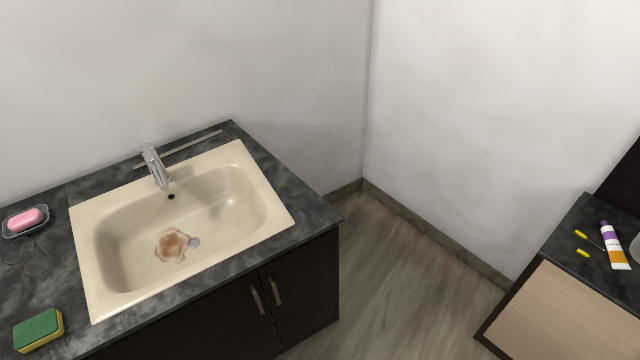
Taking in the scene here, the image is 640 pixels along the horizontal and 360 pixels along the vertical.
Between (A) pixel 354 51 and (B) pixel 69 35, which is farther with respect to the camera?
(A) pixel 354 51

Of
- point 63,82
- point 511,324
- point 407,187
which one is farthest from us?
point 407,187

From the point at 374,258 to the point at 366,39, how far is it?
3.420ft

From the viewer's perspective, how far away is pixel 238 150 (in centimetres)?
132.8

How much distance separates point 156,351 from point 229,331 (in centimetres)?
23.2

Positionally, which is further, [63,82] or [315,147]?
[315,147]

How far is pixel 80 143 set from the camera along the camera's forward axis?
3.973 feet

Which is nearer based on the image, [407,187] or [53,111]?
[53,111]

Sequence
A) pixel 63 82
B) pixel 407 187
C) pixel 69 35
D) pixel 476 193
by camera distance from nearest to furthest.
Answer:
pixel 69 35, pixel 63 82, pixel 476 193, pixel 407 187

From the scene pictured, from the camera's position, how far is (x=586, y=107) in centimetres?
109.8

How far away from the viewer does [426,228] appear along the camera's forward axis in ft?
6.541

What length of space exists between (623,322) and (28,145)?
5.699 feet

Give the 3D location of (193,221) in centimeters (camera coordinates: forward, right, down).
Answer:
(130.1, -42.2, 13.8)

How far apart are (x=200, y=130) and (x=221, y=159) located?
186 mm

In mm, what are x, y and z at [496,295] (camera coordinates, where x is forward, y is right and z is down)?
(1813, 820, 537)

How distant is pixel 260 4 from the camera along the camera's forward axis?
121.5cm

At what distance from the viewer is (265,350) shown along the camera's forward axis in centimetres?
154.4

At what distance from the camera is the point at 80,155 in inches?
48.70

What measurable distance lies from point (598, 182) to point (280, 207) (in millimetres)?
975

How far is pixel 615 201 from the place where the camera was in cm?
116.3

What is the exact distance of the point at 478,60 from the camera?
4.134 ft

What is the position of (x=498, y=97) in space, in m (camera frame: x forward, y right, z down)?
(1.283, 0.587, -0.271)

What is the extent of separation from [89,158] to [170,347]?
64.9 centimetres
